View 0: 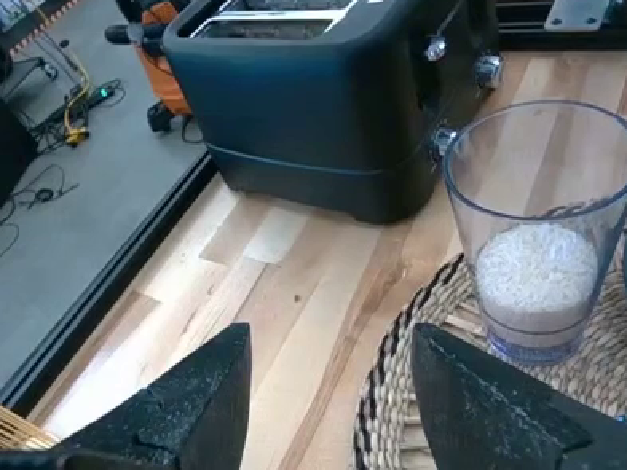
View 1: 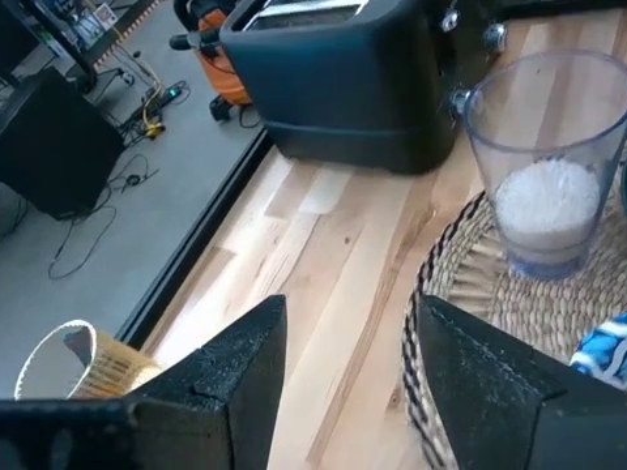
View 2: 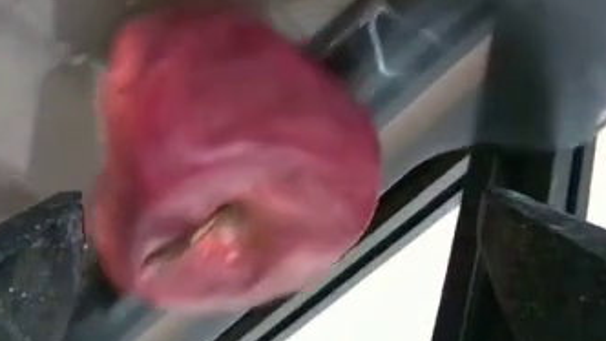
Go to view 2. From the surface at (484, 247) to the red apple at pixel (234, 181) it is 4.8cm.
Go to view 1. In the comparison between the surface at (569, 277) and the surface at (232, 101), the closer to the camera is the surface at (569, 277).
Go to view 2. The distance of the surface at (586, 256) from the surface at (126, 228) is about 7.7cm.
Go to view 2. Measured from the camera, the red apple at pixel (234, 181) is 11.0cm away.
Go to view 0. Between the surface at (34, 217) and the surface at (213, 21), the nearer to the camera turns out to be the surface at (213, 21).
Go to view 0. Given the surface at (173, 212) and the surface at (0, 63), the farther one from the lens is the surface at (0, 63).
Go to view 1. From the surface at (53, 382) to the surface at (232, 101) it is 190.0cm.
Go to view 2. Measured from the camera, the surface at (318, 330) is 29.8cm away.
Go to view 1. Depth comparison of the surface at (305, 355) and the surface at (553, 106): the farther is the surface at (305, 355).
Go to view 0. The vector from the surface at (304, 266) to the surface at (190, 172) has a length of 18.7cm.
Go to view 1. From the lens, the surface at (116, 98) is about 284.0cm away.
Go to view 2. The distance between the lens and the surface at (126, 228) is 11.2cm.
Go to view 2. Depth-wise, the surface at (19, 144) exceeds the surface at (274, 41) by 4.7cm.
